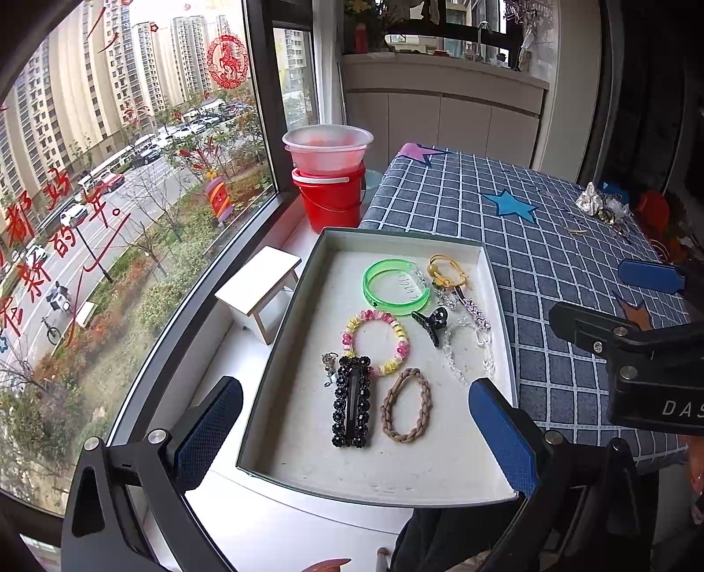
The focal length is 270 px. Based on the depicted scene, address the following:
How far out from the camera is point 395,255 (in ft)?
1.131

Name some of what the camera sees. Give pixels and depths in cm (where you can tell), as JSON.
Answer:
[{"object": "small white stool", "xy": [259, 293], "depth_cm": 81.8}, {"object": "yellow hair tie", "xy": [446, 268]}, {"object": "green bangle", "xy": [395, 286]}, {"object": "brown braided hair tie", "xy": [405, 405]}, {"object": "shallow grey tray", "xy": [456, 458], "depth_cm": 18.3}, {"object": "black beaded hair clip", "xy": [350, 407], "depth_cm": 20.8}]

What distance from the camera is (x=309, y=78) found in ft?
3.700

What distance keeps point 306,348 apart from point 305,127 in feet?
4.028

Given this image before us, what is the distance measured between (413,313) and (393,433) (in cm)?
11.9

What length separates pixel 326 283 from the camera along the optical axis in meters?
0.317

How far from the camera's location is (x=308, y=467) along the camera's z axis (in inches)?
7.32

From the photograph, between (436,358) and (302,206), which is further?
(302,206)

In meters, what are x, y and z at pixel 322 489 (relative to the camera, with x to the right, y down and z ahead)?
(-0.026, 0.146, 0.174)

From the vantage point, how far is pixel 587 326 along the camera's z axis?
0.089m

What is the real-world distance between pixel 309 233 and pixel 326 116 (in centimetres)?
69.9

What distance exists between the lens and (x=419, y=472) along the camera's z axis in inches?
7.04

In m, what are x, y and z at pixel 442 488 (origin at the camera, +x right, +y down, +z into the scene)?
(0.068, 0.147, 0.168)

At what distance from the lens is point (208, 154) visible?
75.2 centimetres

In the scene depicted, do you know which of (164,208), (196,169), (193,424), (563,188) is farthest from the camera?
(196,169)

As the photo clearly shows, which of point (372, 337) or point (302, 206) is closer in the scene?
point (372, 337)

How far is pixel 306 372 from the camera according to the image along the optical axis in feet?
0.799

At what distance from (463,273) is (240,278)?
0.760m
